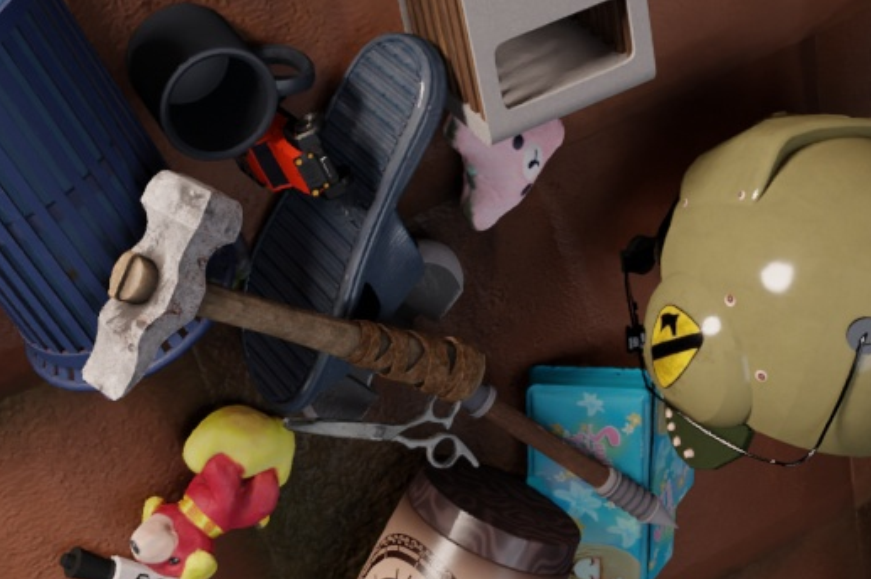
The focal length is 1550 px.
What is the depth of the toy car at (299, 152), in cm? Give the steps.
Edges: (241, 169), (344, 170)
Real size parallel to the image plane ≈ 6.3 cm
Size in pixels = sqrt((344 - 241)^2 + (170 - 169)^2) = 103 px
Depth = focal length * real size / size in pixels = 1550 * 6.3 / 103 = 94.8 cm
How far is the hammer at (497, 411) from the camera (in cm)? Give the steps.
Edges: (294, 425), (672, 526)
Real size parallel to the image plane ≈ 28.4 cm
Size in pixels = sqrt((672 - 294)^2 + (526 - 425)^2) = 391 px
Depth = focal length * real size / size in pixels = 1550 * 28.4 / 391 = 112.6 cm
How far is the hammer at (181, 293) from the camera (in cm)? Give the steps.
Edges: (122, 255), (474, 397)
Real size parallel to the image plane ≈ 22.5 cm
Size in pixels = sqrt((474 - 122)^2 + (397 - 255)^2) = 380 px
Depth = focal length * real size / size in pixels = 1550 * 22.5 / 380 = 91.8 cm
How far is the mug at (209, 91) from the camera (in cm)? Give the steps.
Edges: (147, 18), (265, 133)
Real size parallel to the image plane ≈ 9.9 cm
Size in pixels = sqrt((265 - 147)^2 + (133 - 18)^2) = 165 px
Depth = focal length * real size / size in pixels = 1550 * 9.9 / 165 = 93.0 cm
